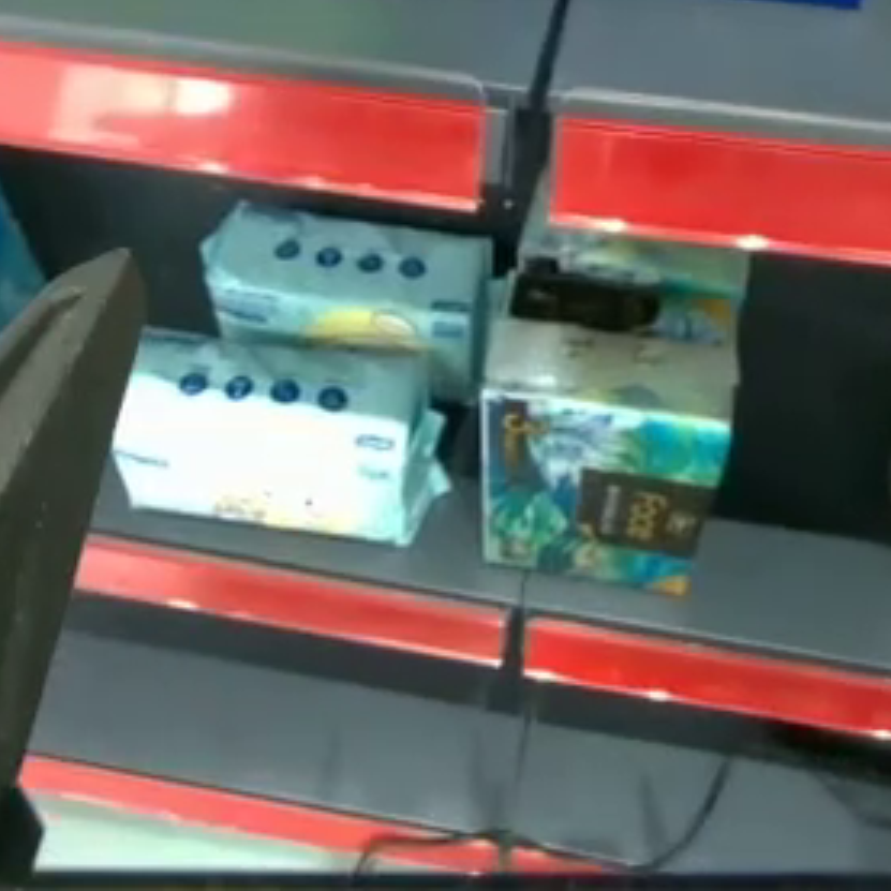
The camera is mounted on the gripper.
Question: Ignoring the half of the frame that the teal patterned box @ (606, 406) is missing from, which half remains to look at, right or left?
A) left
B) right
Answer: B

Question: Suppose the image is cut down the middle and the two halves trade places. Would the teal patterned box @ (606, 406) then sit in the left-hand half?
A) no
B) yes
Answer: B

